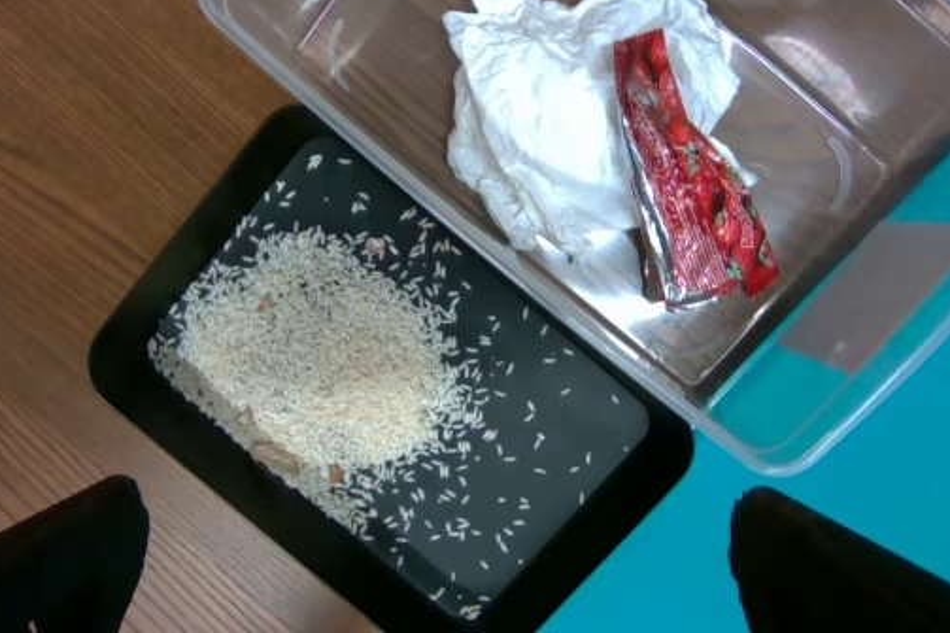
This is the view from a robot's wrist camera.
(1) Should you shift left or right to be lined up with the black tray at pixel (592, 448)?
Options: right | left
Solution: right
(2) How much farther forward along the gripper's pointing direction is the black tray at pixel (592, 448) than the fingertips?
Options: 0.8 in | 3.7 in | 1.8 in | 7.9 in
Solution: 7.9 in
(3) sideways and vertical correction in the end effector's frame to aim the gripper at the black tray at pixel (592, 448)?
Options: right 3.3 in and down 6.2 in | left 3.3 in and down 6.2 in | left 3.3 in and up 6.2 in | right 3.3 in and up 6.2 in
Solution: right 3.3 in and down 6.2 in
